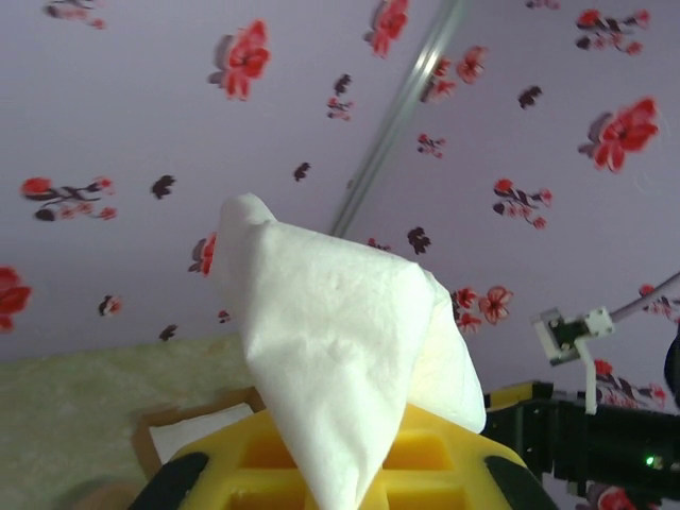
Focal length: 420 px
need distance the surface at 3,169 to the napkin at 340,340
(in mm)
Roughly 608 millimeters in a straight line.
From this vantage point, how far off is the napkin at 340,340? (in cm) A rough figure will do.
I'd say 6 centimeters.
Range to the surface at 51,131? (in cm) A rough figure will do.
Around 51 centimeters.
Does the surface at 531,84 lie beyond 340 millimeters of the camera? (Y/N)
Y
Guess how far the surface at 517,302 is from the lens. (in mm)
About 731 millimeters from the camera.
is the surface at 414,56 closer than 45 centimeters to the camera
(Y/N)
N
